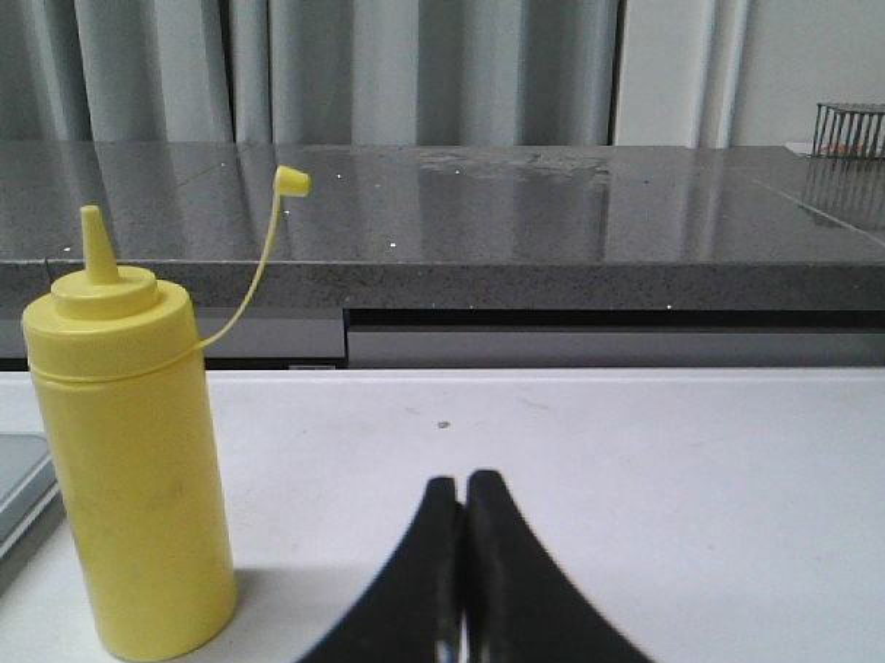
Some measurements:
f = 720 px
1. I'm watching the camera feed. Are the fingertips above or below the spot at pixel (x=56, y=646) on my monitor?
above
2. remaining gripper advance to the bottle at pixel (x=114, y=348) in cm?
about 14.8 cm
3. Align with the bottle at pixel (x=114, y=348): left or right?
left
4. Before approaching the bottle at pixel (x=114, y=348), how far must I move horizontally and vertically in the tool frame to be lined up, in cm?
13.2 cm to the left, 2.8 cm down
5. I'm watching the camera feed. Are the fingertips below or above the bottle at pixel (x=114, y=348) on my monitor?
below
